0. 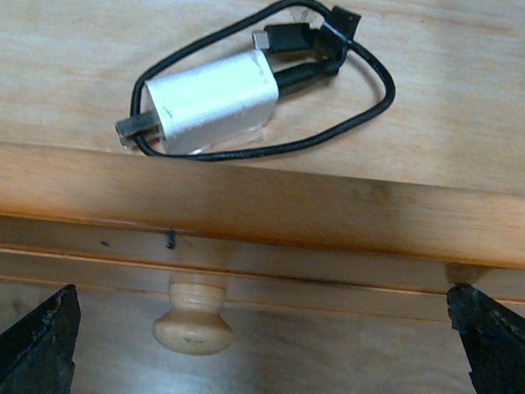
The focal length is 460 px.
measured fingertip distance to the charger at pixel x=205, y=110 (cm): 8.6
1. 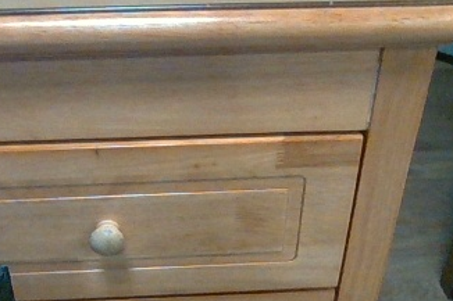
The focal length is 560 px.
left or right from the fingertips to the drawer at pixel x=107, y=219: left
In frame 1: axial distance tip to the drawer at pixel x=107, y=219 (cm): 25.6
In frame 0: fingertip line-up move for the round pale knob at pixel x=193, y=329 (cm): 1.6 left / 2.5 down
